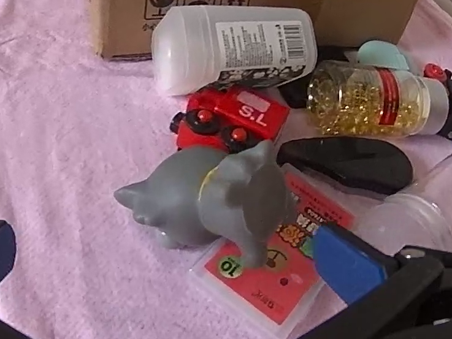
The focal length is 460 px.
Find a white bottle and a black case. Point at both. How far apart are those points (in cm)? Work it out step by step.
White bottle: at (232, 48), depth ≈ 23.4 cm
Black case: at (348, 162), depth ≈ 24.5 cm
Difference across the image ≈ 9.3 cm
Depth difference = 24.5 − 23.4 = 1.1 cm
Straight-line distance = √(difference across the image² + depth difference²) = √(9.3² + 1.1²) = 9.4 cm
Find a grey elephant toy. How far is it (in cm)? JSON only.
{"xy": [213, 202], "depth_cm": 16.9}
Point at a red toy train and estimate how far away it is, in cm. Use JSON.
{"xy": [232, 119], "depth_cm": 23.6}
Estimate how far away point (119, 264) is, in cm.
20.2
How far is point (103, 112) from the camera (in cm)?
26.6
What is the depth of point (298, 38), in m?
0.25
